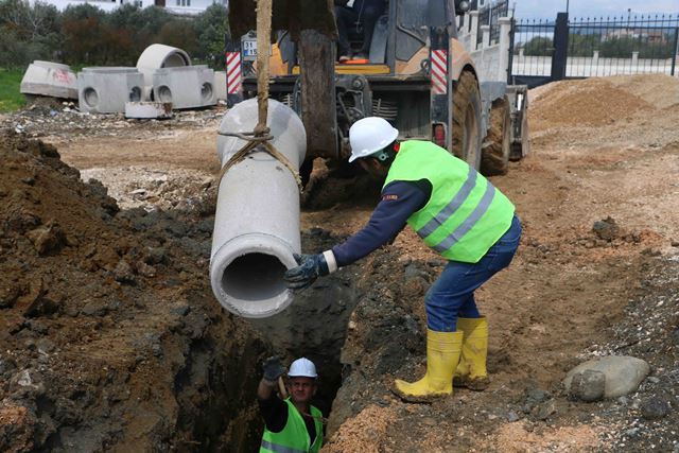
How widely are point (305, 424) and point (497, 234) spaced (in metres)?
2.26

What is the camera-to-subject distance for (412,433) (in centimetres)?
405

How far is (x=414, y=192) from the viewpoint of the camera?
3949mm

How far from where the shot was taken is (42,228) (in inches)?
199

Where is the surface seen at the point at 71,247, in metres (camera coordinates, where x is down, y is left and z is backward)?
(0.15, 1.83, -5.25)

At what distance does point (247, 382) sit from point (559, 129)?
1003 cm

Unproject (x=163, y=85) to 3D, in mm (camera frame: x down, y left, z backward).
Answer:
(-3160, 3932, -17188)

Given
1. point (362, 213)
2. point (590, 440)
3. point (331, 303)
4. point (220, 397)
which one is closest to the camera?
point (590, 440)

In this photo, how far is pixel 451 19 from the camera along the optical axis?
764cm

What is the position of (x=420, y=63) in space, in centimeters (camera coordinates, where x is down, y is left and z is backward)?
(-158, -79, -743)

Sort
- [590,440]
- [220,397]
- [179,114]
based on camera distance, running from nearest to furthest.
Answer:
[590,440]
[220,397]
[179,114]

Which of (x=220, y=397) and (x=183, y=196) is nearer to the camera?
(x=220, y=397)

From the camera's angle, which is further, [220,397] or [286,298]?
[220,397]

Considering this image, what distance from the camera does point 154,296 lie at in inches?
211

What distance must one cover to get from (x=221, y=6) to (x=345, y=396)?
34837mm

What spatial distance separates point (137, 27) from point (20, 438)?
3273cm

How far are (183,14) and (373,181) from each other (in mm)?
35510

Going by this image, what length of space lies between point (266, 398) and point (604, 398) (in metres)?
2.11

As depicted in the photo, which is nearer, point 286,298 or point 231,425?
point 286,298

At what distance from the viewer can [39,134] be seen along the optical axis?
551 inches

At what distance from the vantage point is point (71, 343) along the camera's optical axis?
435cm

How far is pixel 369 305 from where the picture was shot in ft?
18.5

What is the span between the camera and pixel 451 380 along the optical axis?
4.38 metres
